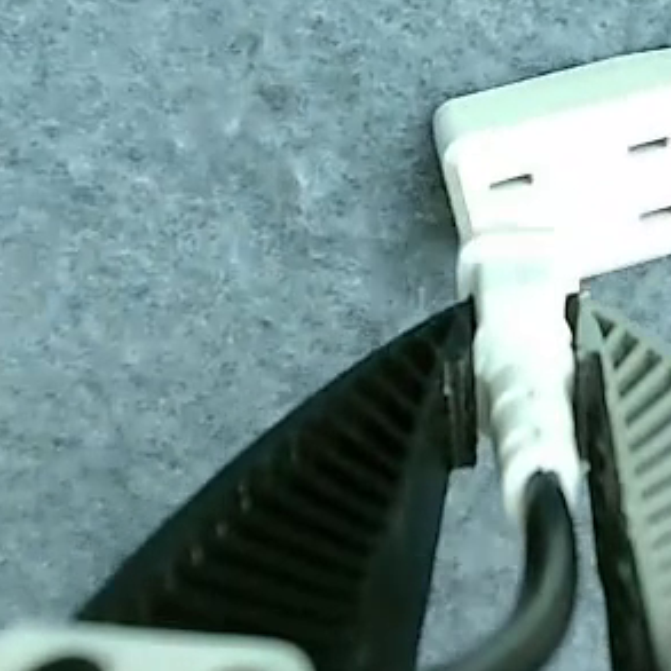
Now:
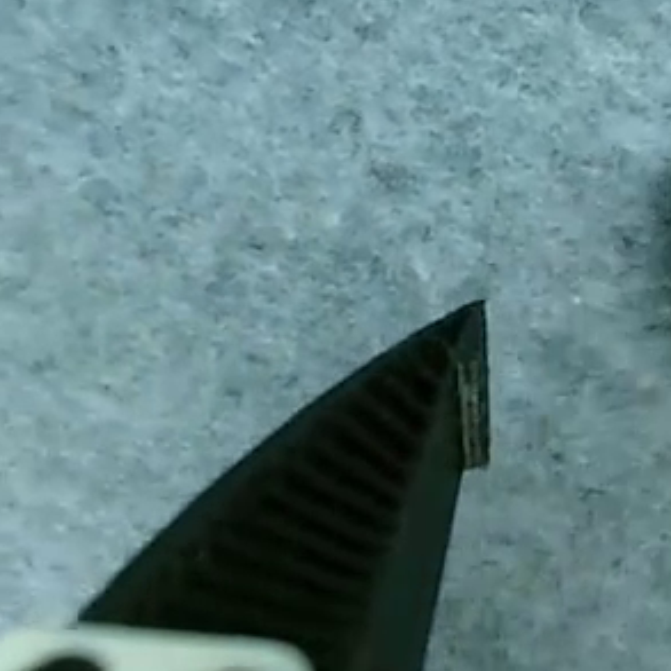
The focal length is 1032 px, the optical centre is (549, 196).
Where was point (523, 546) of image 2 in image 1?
hidden
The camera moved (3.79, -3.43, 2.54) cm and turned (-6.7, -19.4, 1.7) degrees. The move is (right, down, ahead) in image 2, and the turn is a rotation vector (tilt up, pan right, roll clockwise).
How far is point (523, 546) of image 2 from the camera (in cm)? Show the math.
Same point in image 1: hidden, so can't triangulate
Estimated depth ≈ 18.5 cm
